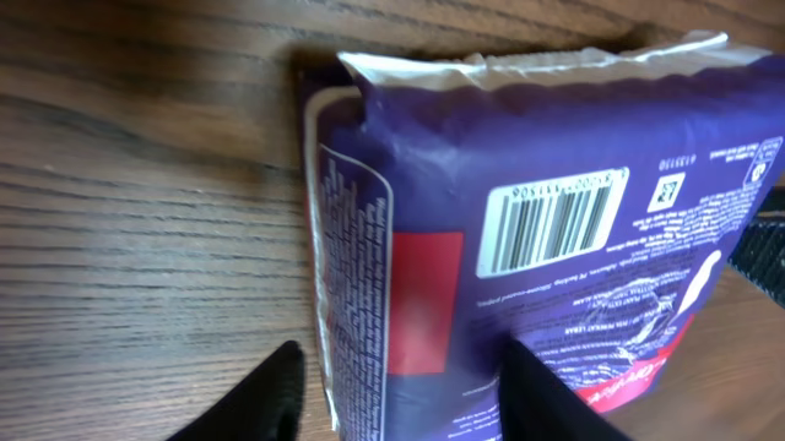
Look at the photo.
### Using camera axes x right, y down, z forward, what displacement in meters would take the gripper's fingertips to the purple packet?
0.030, -0.041, -0.018

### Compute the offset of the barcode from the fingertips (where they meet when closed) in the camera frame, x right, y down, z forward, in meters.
0.033, -0.035, -0.014

